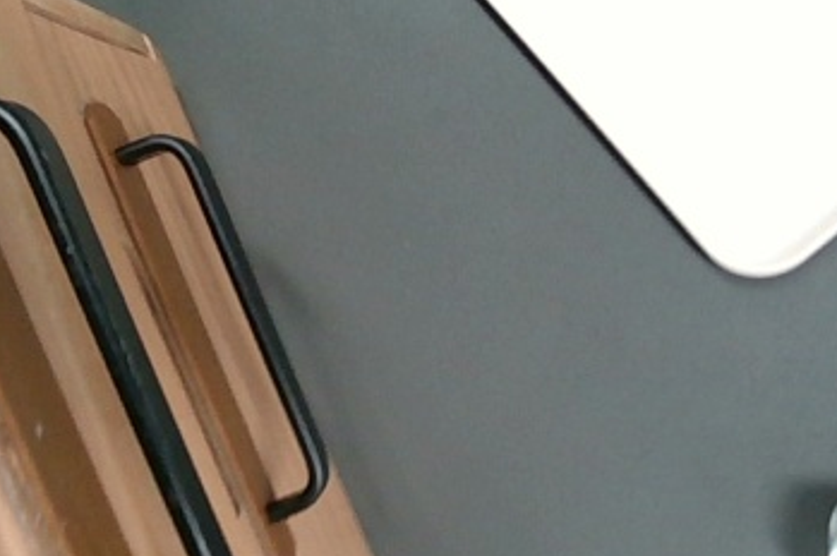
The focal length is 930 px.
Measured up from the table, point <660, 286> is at 0.0cm.
